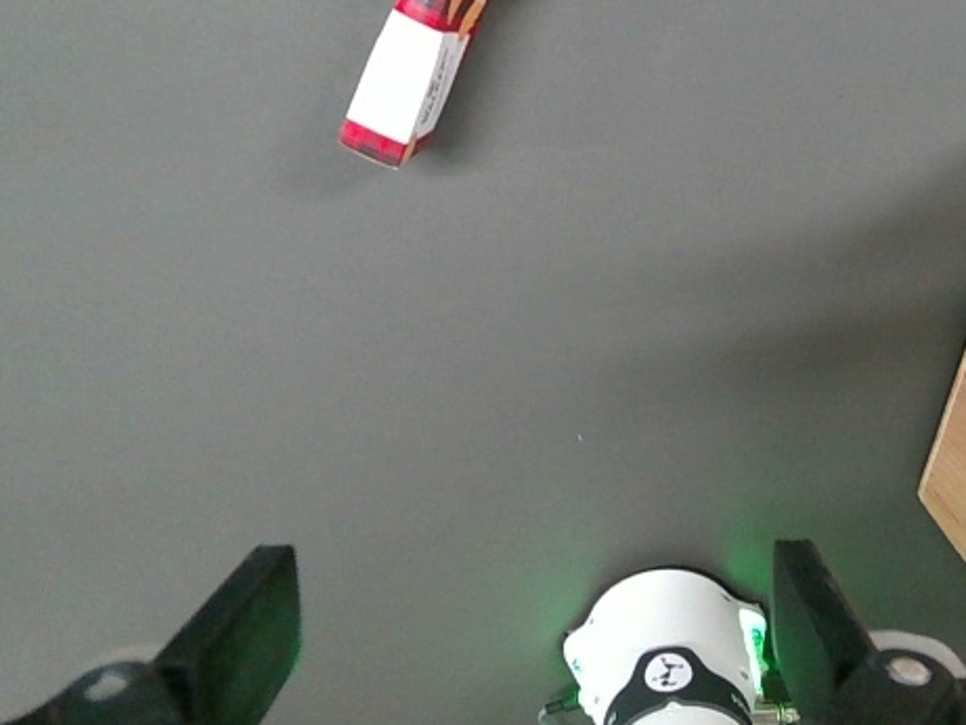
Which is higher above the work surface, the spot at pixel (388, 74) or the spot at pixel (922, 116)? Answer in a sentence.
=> The one that's higher is the spot at pixel (388, 74).
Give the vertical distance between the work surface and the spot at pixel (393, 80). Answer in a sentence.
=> Measured up from the work surface, the spot at pixel (393, 80) is at 0.105 metres.
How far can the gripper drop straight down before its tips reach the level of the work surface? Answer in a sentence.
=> The fingertips are 0.475 metres off the work surface.
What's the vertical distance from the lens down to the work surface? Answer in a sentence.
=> The lens's height over the work surface is 0.614 metres.
